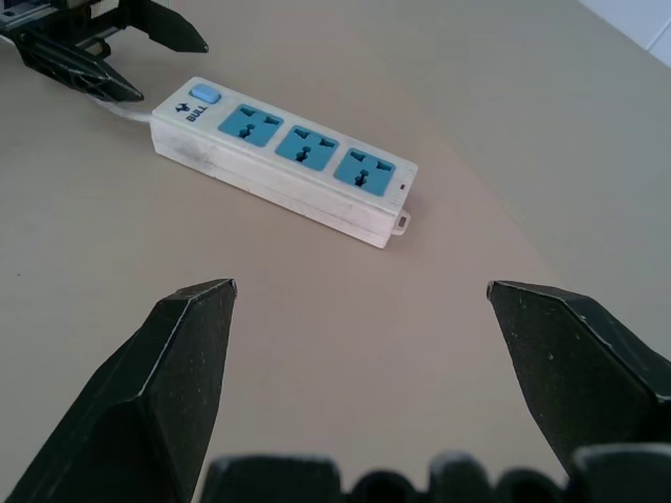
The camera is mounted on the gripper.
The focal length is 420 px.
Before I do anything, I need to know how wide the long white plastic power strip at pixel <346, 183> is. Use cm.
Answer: About 6.6 centimeters
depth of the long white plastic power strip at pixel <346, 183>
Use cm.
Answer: About 27.3 centimeters
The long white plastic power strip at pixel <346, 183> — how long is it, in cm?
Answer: About 17.8 centimeters
